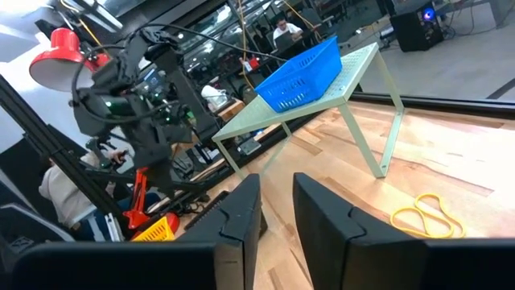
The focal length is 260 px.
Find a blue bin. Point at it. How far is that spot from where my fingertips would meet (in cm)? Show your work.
Where the fingertips would meet: at (283, 189), depth ≈ 10.9 cm
Blue bin: at (295, 85), depth ≈ 40.9 cm
Ahead = object depth - fingertip depth = 40.9 - 10.9 = 30.0 cm
Right of the fingertips ≈ 4.8 cm
Down from the fingertips ≈ -11.0 cm
Straight-line distance = √(ahead² + right² + down²) = √(30.0² + 4.8² + (-11.0)²) = 32.3 cm
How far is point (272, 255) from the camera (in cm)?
40.4
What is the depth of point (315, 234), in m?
0.08
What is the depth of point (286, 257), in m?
0.39
